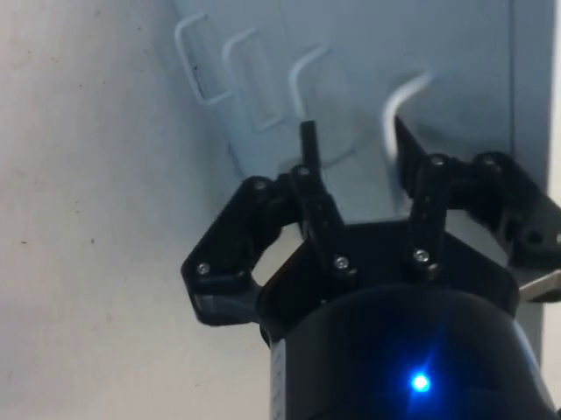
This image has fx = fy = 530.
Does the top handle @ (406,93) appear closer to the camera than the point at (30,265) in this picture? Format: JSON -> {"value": true}
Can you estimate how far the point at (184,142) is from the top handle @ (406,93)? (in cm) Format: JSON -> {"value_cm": 29.9}
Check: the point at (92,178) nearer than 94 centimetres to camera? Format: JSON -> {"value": true}
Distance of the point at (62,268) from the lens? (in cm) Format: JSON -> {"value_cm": 48.2}
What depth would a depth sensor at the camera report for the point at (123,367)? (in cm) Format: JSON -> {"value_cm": 56.5}
